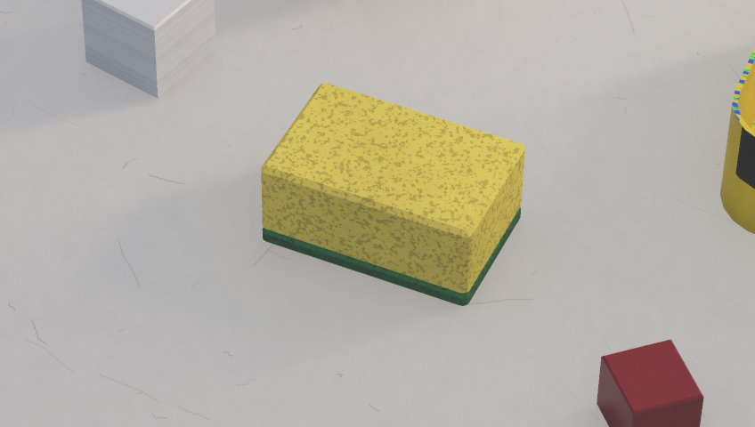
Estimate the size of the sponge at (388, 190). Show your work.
Physical size ~ 10.1 cm
Opposite edges: (272, 152), (511, 231)
Apparent size = sqrt((511 - 272)**2 + (231 - 152)**2) = 252 px
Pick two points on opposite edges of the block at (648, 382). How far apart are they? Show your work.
Physical size ~ 3.8 cm
Opposite edges: (598, 382), (695, 382)
Apparent size = 695 - 598 = 97 px
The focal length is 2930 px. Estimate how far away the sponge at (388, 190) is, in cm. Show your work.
Distance from the camera = focal length * physical size / apparent size = 2930 * 10.1 / 252 = 117.4 cm
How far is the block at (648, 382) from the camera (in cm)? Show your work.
Distance from the camera = focal length * physical size / apparent size = 2930 * 3.8 / 97 = 114.8 cm
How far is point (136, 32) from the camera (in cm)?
119.8
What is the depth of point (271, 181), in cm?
113.1
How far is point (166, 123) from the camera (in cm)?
120.6
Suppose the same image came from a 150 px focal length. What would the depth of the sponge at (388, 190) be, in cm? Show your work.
Distance from the camera = focal length * physical size / apparent size = 150 * 10.1 / 252 = 6.0 cm
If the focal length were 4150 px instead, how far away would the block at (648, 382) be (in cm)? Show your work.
Distance from the camera = focal length * physical size / apparent size = 4150 * 3.8 / 97 = 162.6 cm
